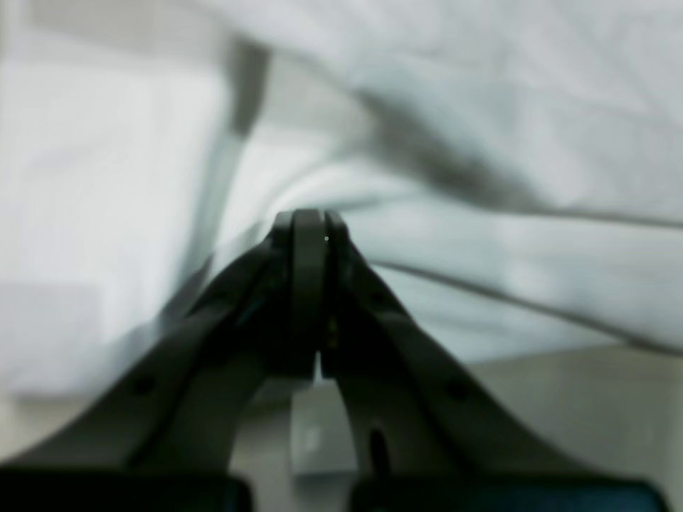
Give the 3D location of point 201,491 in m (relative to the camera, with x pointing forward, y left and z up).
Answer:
(0.038, 0.014, -0.024)

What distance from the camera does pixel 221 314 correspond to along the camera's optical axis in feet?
0.255

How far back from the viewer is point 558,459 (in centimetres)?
5.4

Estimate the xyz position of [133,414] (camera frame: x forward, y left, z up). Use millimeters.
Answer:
(54, 31, -23)

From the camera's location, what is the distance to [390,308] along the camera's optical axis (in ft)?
0.276

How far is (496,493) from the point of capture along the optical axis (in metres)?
0.041

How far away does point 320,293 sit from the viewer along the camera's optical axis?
0.321 ft

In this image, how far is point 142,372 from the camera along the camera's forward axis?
0.062 meters

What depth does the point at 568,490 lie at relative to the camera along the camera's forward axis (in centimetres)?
4.1

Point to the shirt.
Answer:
(557, 142)

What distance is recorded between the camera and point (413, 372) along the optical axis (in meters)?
0.067
